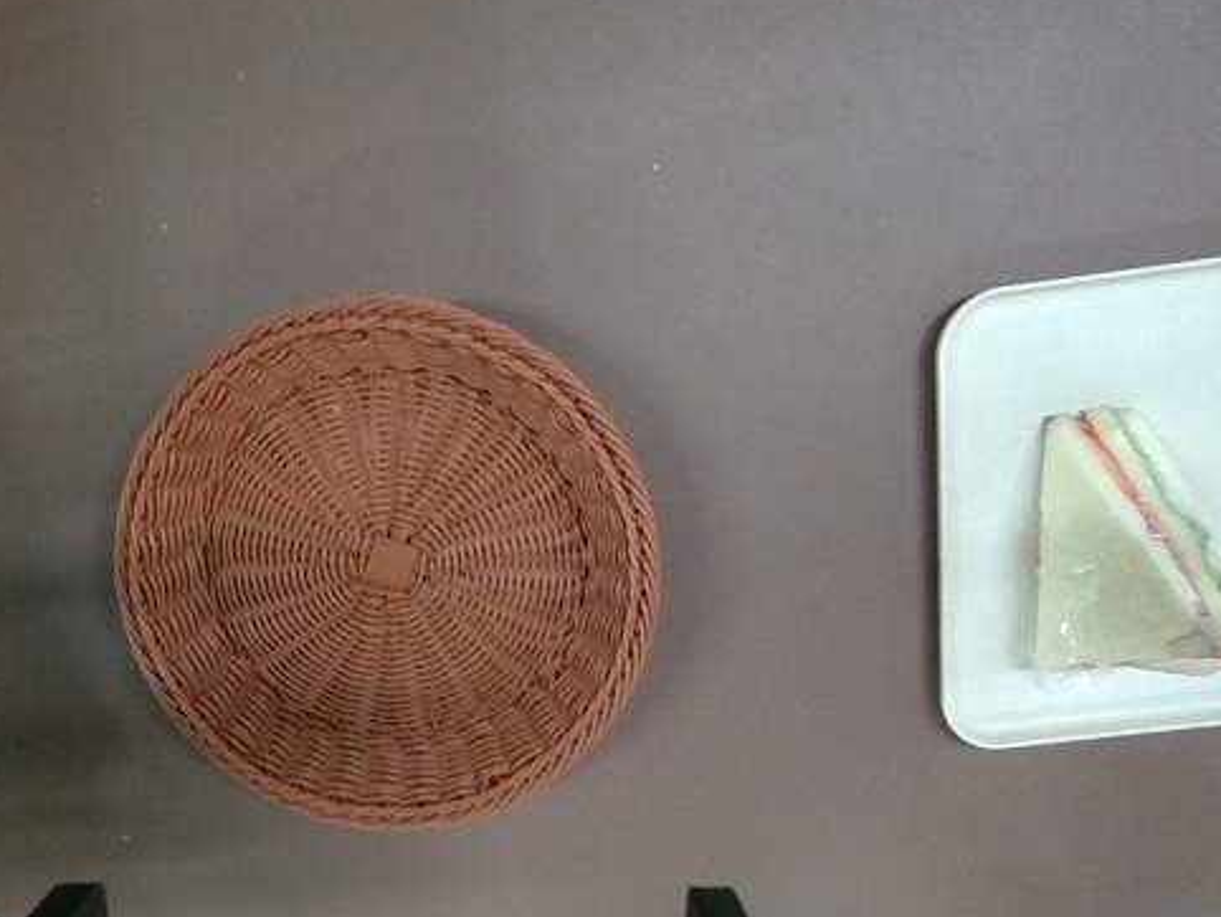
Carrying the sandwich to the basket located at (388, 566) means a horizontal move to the left in the frame.
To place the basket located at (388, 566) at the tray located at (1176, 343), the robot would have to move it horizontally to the right in the image.
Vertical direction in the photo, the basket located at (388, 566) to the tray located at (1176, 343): up.
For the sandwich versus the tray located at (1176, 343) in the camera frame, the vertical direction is down.
